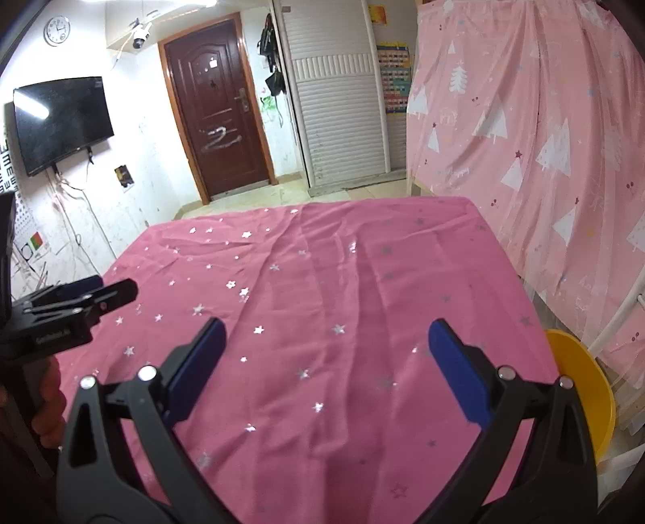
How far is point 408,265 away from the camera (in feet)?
0.729

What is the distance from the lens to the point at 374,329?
0.568 feet

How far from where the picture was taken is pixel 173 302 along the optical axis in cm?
22.7

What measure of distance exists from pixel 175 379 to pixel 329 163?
2158 mm

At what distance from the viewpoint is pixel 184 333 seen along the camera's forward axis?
19.0 centimetres

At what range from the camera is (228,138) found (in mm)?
2303

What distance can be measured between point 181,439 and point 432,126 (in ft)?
5.246

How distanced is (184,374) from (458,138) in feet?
4.594

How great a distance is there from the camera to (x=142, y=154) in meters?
1.751

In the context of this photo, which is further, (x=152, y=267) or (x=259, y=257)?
(x=152, y=267)

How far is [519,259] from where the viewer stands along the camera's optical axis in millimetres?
807

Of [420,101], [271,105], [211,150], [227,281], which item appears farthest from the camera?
[211,150]

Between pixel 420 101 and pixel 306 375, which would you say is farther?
pixel 420 101

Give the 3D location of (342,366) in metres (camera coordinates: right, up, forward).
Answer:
(0.010, -0.074, 0.152)

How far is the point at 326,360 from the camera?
158 mm

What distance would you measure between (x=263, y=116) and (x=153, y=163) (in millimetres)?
1247

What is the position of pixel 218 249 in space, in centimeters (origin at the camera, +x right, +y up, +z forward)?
(-13.9, 0.6, 29.6)

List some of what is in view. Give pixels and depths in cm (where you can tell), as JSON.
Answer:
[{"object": "curtained bunk", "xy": [536, 133]}, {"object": "table", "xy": [323, 262], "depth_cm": 24.4}, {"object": "yellow bin", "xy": [585, 387]}]
